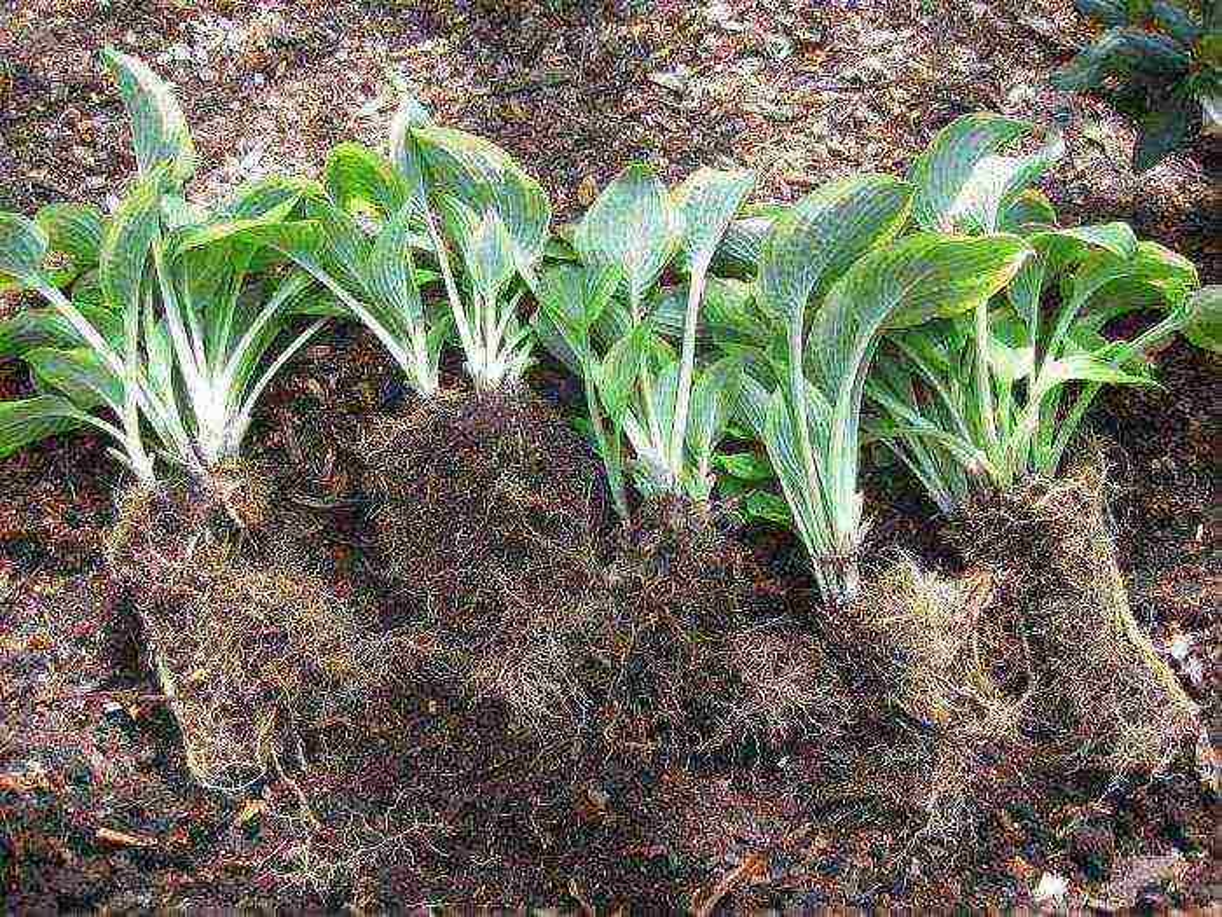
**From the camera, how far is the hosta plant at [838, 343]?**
133 cm

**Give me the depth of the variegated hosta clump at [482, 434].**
133 cm

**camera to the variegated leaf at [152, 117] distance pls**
141 cm

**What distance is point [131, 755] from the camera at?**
127 cm

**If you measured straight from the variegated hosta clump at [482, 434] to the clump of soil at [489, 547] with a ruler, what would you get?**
9 cm

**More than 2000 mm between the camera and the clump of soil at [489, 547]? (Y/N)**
N

